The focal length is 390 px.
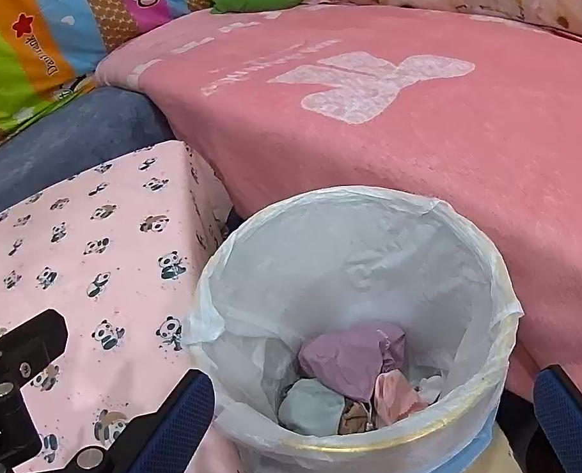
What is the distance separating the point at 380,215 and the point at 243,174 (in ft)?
0.92

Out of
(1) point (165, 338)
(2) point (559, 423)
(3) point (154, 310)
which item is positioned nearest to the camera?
(2) point (559, 423)

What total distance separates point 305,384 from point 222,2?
1.23 metres

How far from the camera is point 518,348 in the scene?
0.31 metres

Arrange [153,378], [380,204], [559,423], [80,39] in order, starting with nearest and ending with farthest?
[559,423] → [153,378] → [380,204] → [80,39]

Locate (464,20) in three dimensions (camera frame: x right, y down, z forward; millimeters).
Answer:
(363, -505, 744)

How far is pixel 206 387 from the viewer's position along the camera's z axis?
110 mm

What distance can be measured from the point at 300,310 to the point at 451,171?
8.71 inches

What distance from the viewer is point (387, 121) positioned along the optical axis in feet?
1.36

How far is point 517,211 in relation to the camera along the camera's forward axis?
0.28m

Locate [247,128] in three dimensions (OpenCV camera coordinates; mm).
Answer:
(-62, -143, 516)

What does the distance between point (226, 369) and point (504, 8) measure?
95.5cm

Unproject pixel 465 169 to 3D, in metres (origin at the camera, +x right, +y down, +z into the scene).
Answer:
(0.156, -0.064, 0.332)

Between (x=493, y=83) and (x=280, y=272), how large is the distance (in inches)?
15.00

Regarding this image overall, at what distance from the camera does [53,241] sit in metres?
0.45

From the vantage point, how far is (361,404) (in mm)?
374

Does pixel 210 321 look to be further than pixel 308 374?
No

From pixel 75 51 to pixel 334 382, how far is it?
3.760 feet

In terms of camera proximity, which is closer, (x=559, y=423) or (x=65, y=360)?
(x=559, y=423)

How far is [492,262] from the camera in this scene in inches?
10.85

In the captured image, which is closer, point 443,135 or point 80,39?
point 443,135

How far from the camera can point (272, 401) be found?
0.39 metres

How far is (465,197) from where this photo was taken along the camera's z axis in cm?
31.3
